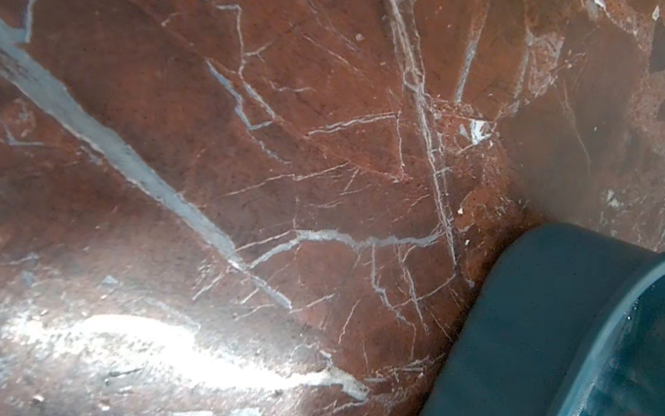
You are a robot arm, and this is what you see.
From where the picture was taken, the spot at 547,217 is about 21.8 centimetres away.
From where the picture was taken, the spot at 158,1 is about 12.4 centimetres away.
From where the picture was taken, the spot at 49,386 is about 14.5 centimetres away.
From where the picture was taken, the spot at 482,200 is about 19.5 centimetres away.
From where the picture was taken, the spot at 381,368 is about 20.0 centimetres away.
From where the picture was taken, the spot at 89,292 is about 14.1 centimetres away.
